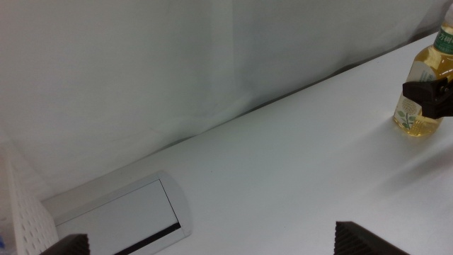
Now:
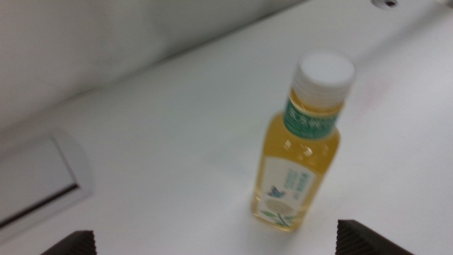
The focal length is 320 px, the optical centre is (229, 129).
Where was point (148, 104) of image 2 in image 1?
[235, 153]
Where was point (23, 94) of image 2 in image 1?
[140, 143]
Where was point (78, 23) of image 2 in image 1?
[187, 89]
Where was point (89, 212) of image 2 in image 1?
[188, 248]
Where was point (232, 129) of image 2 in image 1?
[311, 183]
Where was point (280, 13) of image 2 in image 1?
[358, 69]
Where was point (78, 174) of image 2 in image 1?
[179, 213]
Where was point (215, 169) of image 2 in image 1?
[295, 220]
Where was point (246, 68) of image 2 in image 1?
[324, 123]
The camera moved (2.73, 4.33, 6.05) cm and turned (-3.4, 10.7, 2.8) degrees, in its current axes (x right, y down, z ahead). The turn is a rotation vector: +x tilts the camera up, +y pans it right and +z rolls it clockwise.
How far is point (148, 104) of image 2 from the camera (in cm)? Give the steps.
Match in image 1: (235, 153)
Lens distortion: small
With the camera's turn undone = (235, 153) rotated by (3.4, -10.7, -2.8) degrees = (176, 135)
Disparity in y = 135 - 104 = 31 px
Pixels from centre = 135 - 129 = 6 px
Depth = (focal length * move down - pixels from centre * move ahead) / disparity = (320 * 4.33 - 6 * 6.05) / 31 = (1385.6 - 36.3) / 31 = 1349.3 / 31 = 43.5 cm
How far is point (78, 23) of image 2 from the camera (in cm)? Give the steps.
Match in image 1: (187, 89)
Lens distortion: small
With the camera's turn undone = (187, 89) rotated by (3.4, -10.7, -2.8) degrees = (121, 71)
Disparity in y = 71 - 23 = 48 px
Pixels from centre = 71 - 129 = -58 px
Depth = (focal length * move down - pixels from centre * move ahead) / disparity = (320 * 4.33 - (-58) * 6.05) / 48 = (1385.6 - (-350.9)) / 48 = 1736.5 / 48 = 36.2 cm
